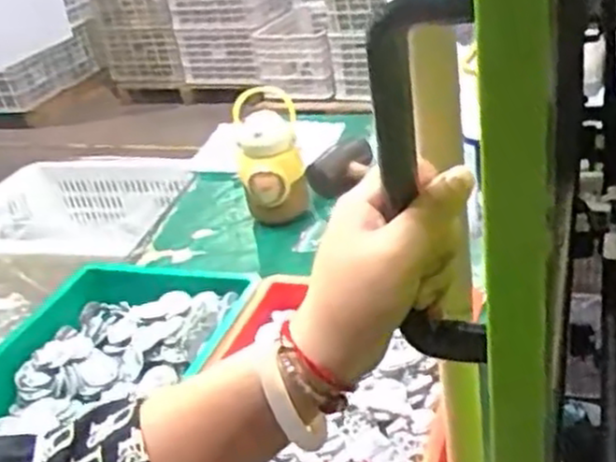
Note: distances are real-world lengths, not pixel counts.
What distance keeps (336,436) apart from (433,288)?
0.422 metres

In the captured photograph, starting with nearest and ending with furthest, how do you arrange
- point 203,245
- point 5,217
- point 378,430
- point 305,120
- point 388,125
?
point 388,125, point 378,430, point 203,245, point 305,120, point 5,217

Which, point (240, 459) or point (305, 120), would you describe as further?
point (305, 120)

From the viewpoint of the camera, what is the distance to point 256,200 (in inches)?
47.52

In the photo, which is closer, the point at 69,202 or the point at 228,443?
the point at 228,443

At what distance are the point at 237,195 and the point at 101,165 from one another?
681 mm

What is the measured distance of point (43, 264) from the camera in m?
1.514

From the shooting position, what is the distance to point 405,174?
1.199 feet

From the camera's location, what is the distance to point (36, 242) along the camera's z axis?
4.996 feet

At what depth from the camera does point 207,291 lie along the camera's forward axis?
96.6cm

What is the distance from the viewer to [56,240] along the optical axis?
4.985ft

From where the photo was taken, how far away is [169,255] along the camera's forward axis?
3.978 ft

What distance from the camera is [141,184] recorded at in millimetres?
1843

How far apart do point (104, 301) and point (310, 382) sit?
0.720 meters

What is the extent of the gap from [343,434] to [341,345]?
42.4 cm

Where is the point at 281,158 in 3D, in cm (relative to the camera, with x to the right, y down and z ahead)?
(-4.0, -11.3, 117.1)

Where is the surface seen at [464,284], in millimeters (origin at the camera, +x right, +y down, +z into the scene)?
(83, 29, 398)

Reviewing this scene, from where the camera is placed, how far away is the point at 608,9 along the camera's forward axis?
5.484ft

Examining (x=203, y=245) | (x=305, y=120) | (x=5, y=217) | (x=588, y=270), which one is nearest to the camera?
(x=588, y=270)

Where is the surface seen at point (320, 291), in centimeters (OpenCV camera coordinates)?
(0.6, 2.9, 36.5)

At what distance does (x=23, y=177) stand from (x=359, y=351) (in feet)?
5.896

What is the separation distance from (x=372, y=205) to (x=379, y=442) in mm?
427

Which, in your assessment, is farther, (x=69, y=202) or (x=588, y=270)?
(x=69, y=202)
